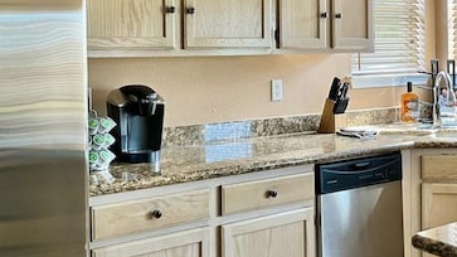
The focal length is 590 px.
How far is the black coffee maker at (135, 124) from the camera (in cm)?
250.2
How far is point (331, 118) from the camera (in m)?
3.357
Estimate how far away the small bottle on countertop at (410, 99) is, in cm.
376.2
